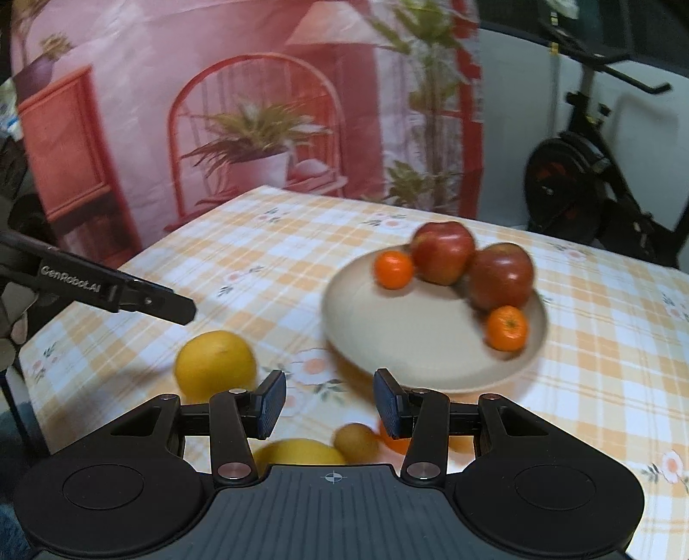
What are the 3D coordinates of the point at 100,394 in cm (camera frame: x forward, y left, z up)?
(23.8, 21.8, -8.7)

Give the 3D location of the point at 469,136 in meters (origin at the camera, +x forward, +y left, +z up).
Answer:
(0.829, -0.426, 0.507)

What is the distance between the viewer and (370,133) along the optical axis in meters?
0.739

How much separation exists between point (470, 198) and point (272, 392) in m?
1.049

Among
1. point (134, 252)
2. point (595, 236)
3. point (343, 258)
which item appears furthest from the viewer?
point (595, 236)

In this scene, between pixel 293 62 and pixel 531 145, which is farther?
pixel 531 145

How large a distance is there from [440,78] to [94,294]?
0.942 m

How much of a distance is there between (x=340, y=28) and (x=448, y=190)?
0.580m

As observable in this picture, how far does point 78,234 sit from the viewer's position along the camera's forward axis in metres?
0.555

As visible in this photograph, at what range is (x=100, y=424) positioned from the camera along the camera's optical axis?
0.692 ft

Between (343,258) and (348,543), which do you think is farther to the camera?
(343,258)

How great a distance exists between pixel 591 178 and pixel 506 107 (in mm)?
545

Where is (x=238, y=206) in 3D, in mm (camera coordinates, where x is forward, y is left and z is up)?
(577, 175, 180)

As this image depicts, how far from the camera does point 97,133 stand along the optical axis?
18.53 inches

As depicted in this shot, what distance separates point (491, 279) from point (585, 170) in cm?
108.8

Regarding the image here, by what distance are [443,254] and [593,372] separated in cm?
17.3

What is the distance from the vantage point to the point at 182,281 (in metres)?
0.378

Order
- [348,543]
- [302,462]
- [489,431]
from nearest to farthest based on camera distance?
[348,543] < [489,431] < [302,462]

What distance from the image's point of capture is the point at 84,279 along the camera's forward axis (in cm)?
12.7

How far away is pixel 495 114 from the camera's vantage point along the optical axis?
44.51 inches

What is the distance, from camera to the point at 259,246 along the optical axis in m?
0.429

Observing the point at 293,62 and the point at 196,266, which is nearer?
the point at 196,266

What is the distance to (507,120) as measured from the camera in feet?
3.728
